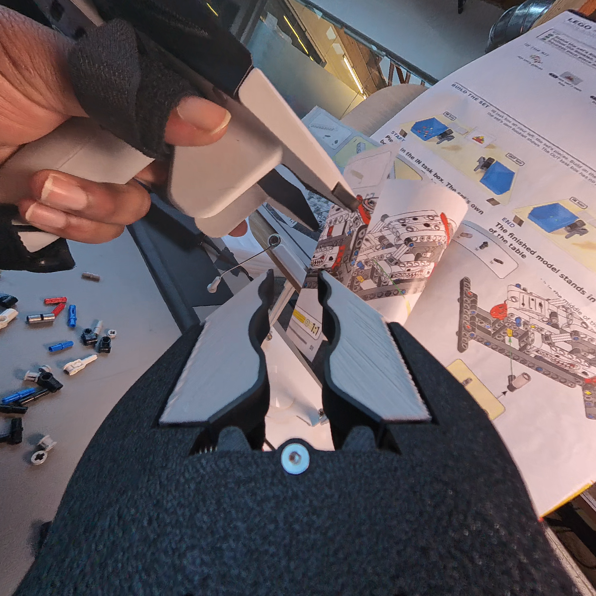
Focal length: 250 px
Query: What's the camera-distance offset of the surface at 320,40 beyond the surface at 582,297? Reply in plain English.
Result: In this image, the surface at 320,40 is behind the surface at 582,297 by roughly 156.1 inches.
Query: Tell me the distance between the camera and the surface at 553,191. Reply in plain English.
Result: From the lens, the surface at 553,191 is about 8.1 inches away.
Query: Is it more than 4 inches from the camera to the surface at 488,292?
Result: Yes.
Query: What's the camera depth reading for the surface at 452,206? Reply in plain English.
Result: Relative to the camera, the surface at 452,206 sits at a depth of 7.6 inches.
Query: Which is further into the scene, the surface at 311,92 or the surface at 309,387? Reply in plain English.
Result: From the camera's viewpoint, the farther of the surface at 311,92 and the surface at 309,387 is the surface at 311,92.
